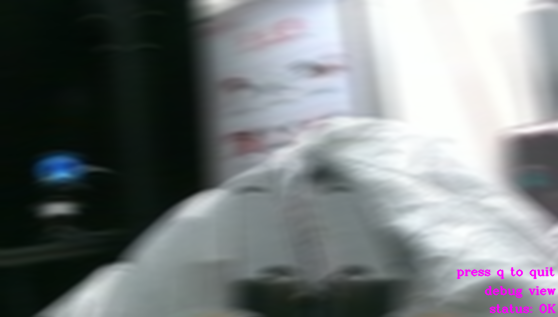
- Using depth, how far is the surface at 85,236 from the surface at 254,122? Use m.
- Approximately 0.54 m.
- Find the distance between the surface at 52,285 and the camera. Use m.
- The camera is 1.57 m from the surface at 52,285.
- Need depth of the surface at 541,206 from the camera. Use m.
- 1.79 m.
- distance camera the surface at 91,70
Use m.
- I'd estimate 1.69 m.
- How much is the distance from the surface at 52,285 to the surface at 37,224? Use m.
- 0.16 m
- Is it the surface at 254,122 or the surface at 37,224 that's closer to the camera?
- The nearer one is the surface at 37,224.
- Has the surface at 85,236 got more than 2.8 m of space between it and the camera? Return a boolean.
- false
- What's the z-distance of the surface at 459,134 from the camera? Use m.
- Around 1.63 m.
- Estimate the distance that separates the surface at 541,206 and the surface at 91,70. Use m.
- 1.24 m
